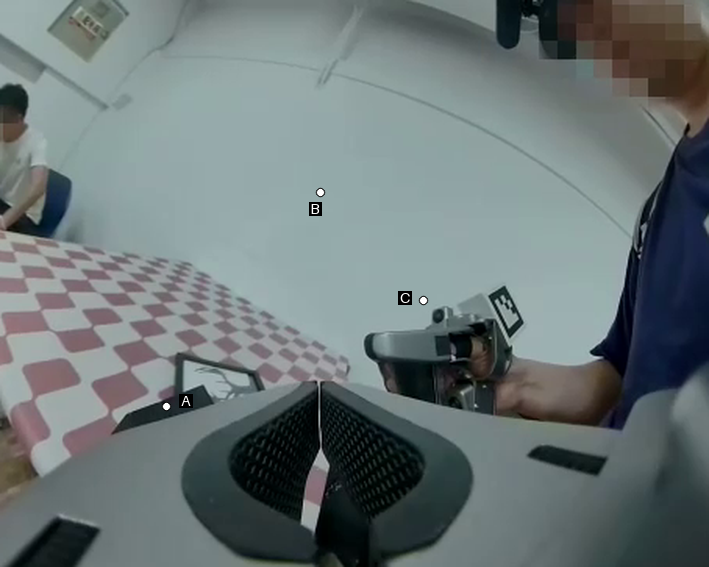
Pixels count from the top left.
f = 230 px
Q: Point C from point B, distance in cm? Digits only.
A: 69.7
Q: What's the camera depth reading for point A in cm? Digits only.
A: 20.1
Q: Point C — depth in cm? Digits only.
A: 107.1
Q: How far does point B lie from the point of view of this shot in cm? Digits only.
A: 107.4
